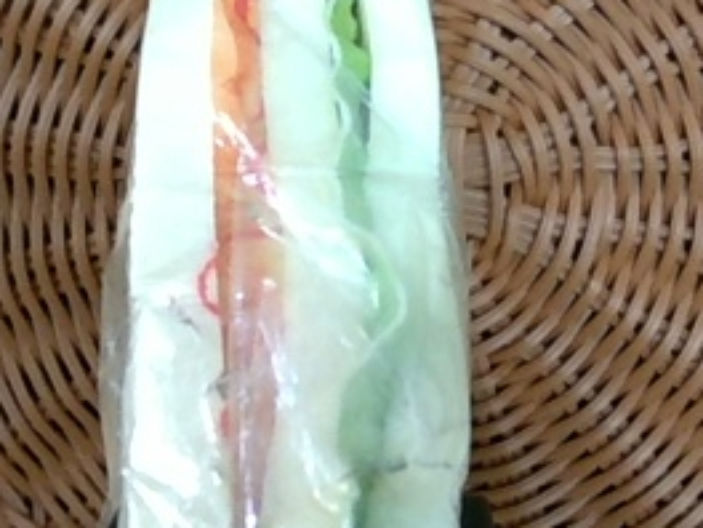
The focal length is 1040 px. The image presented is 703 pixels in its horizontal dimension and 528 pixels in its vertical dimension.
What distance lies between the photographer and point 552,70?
0.216 metres

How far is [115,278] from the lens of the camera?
164 mm

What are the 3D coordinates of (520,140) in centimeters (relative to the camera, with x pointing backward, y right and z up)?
(-21.9, 3.6, 2.7)

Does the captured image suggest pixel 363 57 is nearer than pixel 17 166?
Yes

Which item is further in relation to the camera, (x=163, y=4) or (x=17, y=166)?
(x=17, y=166)

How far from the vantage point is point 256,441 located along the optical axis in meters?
0.137

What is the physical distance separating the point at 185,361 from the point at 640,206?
118mm

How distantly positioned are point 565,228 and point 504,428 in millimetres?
46

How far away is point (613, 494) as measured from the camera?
230 millimetres

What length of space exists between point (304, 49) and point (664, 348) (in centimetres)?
10.6

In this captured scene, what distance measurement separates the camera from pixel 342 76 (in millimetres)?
171

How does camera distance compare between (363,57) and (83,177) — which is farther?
(83,177)

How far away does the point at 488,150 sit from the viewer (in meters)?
0.218

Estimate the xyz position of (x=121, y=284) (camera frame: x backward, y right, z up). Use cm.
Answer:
(-15.7, -3.5, -0.3)

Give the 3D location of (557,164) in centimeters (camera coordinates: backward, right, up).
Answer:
(-21.9, 4.4, 2.2)

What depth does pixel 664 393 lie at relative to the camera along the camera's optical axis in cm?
22.6

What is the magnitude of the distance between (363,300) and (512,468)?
3.80 inches

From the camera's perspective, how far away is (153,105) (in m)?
0.167

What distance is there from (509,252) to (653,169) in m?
0.035

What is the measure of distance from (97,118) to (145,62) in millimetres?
52

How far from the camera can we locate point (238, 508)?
133 millimetres
